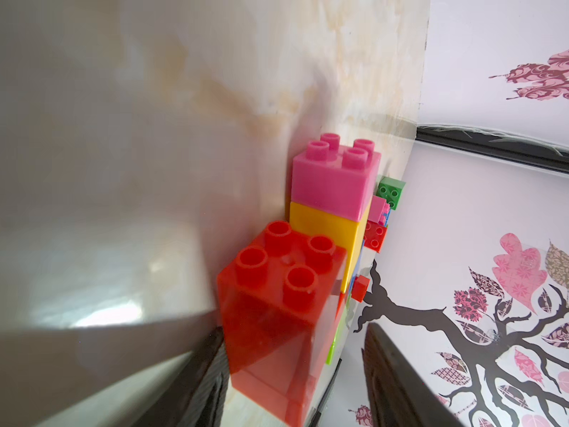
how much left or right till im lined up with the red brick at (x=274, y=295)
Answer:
It's 6mm left.
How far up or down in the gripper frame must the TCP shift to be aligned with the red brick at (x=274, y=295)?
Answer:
Just 34mm up.
